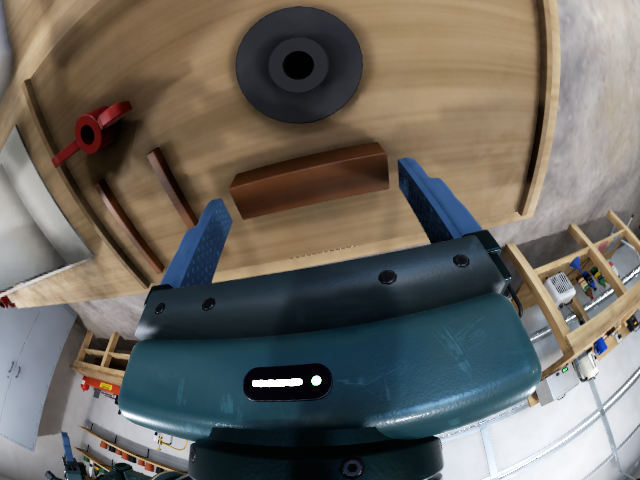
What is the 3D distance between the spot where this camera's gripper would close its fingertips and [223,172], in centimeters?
6.5

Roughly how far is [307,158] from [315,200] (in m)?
0.03

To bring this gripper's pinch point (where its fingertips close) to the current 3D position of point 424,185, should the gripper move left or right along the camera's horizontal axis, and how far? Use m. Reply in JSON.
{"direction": "right", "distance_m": 0.057}

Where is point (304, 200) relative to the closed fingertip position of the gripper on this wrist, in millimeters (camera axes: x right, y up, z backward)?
(-3, -6, -6)

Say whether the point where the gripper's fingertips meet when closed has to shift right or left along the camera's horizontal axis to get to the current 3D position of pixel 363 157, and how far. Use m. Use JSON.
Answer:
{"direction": "right", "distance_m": 0.032}

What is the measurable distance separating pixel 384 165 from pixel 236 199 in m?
0.10

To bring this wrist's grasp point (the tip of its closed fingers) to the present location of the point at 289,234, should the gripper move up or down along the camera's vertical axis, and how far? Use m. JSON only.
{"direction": "down", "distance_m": 0.026}

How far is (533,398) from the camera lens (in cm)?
101.0

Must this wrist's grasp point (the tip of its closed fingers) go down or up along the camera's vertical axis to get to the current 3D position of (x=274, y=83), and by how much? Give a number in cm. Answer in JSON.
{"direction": "up", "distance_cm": 5.8}

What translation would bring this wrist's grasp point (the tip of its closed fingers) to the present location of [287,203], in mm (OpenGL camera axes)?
(-14, -7, -7)

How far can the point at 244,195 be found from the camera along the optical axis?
0.15 metres

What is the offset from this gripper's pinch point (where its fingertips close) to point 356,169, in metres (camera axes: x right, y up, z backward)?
(0.028, 0.011, 0.006)

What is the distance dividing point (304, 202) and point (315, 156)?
3.0 centimetres

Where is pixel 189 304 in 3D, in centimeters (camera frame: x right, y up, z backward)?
(-4.0, -2.0, -6.7)

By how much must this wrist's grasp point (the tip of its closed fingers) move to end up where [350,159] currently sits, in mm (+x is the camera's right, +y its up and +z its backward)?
(24, 16, 10)

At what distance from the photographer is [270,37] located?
10.1cm

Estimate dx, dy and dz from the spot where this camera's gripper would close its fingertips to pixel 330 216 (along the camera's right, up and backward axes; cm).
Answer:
(1.5, -1.2, -4.2)

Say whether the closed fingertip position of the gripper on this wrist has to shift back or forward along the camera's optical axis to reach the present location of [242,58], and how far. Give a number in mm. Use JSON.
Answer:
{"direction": "back", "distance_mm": 42}

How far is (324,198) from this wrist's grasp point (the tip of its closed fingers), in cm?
1.2

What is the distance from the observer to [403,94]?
5.18 inches
